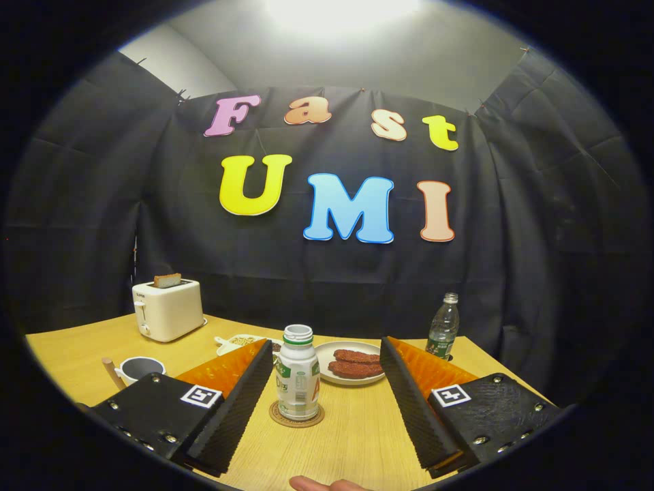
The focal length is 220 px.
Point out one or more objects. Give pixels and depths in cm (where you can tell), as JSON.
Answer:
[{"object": "white juice bottle", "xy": [297, 376], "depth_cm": 22.1}, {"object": "small dish", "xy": [234, 341], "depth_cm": 50.0}, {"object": "white cup", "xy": [138, 369]}, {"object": "white toaster", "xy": [167, 309], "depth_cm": 43.2}, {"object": "clear water bottle", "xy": [443, 327]}, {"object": "round cork coaster", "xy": [292, 423]}]

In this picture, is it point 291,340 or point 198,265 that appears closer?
point 291,340

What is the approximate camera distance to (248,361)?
10.4cm

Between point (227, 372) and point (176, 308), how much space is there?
52.4cm

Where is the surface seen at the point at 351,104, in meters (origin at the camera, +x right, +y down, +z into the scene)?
(0.113, -0.760, 0.846)

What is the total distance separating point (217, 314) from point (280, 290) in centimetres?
30.2

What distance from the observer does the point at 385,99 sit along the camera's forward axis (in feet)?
2.796

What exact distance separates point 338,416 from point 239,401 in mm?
308

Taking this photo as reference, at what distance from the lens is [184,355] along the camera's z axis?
0.383 m

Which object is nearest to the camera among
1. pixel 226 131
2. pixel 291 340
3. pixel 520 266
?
pixel 291 340

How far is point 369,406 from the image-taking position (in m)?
0.284

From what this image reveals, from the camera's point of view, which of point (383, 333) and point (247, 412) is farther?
point (383, 333)

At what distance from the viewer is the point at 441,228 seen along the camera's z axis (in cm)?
80.1

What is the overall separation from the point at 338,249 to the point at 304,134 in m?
0.572

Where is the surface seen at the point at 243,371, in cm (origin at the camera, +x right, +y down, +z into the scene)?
(-4.3, 7.3, 9.1)

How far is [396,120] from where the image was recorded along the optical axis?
836mm

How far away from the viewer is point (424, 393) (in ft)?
0.228

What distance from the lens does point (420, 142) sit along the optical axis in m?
0.831
